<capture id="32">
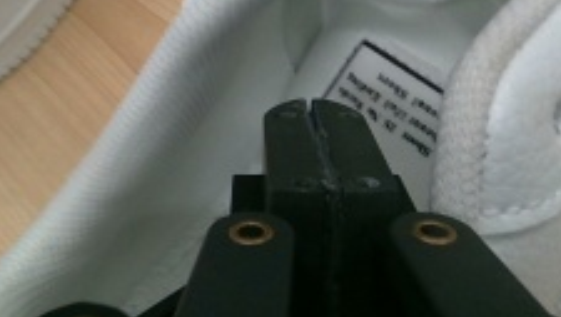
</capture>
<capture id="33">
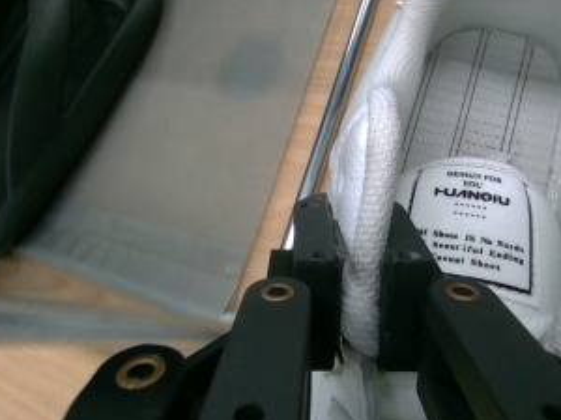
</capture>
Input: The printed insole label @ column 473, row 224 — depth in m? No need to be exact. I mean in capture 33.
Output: approximately 0.12 m
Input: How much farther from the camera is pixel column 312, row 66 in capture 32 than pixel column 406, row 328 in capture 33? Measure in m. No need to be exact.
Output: 0.08 m
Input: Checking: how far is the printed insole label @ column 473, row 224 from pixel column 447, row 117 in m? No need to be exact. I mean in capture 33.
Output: approximately 0.06 m
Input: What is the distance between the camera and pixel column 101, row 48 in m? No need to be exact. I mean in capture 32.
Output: approximately 0.21 m
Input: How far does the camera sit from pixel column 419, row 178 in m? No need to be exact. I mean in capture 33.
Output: approximately 0.14 m
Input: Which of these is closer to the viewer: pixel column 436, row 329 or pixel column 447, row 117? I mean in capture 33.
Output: pixel column 436, row 329
